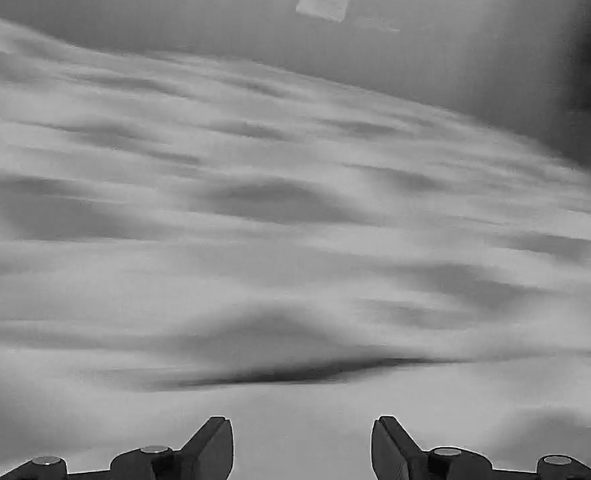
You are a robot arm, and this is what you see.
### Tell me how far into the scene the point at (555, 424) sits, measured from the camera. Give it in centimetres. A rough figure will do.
It's about 35 cm away.

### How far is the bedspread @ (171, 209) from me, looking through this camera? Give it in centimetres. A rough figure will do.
The bedspread @ (171, 209) sits about 51 cm away.

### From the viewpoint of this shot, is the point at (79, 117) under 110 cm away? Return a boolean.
True

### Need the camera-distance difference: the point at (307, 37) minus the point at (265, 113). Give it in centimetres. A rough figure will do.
About 86 cm further away.

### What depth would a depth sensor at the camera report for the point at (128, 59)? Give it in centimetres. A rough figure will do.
About 102 cm from the camera.

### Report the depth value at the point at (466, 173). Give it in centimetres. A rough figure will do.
Estimated at 92 cm.

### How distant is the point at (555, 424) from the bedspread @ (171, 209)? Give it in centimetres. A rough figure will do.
I'd say 42 cm.

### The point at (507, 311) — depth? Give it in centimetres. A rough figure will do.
Roughly 50 cm from the viewpoint.

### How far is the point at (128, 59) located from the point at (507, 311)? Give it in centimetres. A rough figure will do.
Around 93 cm.

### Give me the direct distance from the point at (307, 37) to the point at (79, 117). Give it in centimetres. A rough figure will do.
Somewhere around 128 cm.

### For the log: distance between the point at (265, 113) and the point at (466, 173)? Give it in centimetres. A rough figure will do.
Approximately 39 cm.

